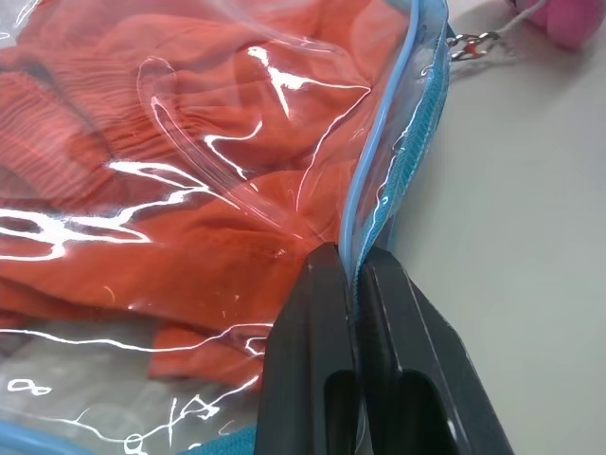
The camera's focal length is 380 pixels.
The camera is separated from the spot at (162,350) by 10.1 centimeters.
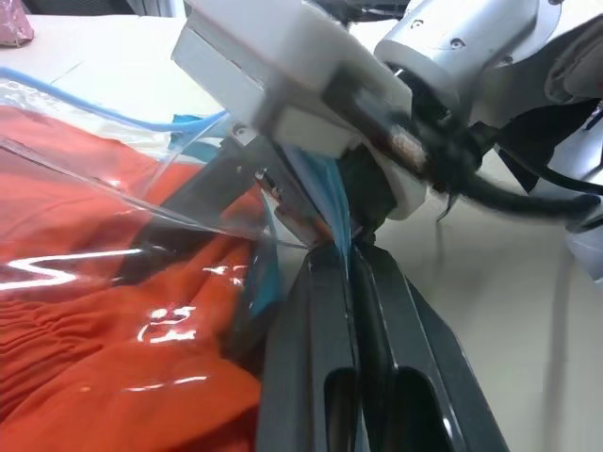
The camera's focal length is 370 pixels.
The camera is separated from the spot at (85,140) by 24.9 centimeters.
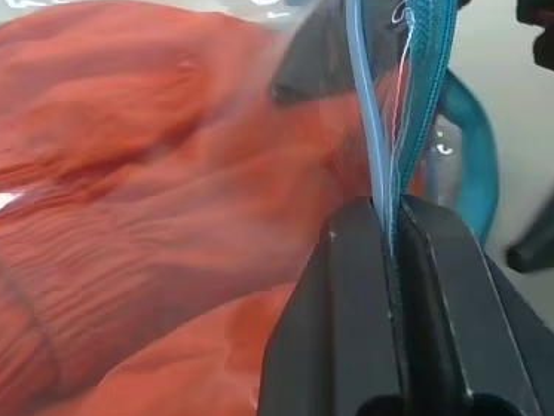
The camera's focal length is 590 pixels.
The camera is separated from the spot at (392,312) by 6.7 centimeters.
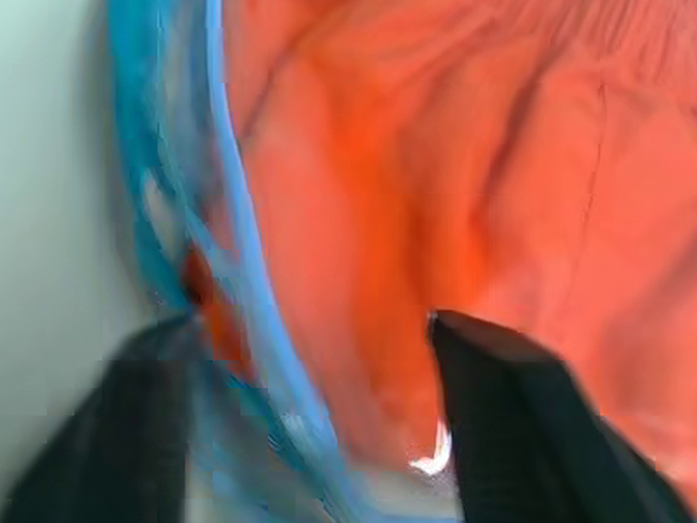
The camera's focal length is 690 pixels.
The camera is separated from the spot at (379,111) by 14.5 centimeters.
